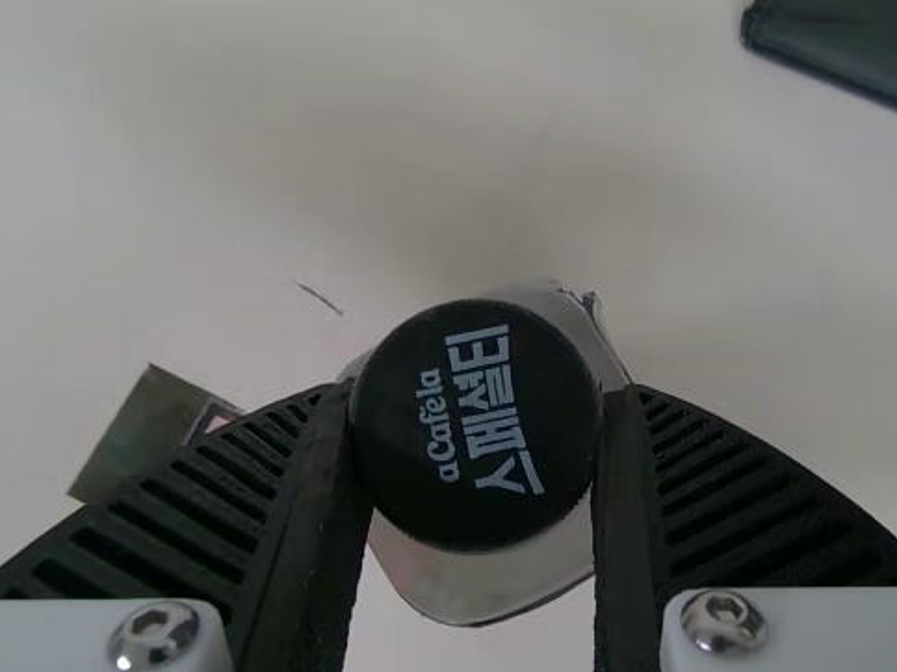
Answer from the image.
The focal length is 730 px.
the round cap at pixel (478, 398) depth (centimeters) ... 11
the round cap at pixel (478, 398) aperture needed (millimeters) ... 37
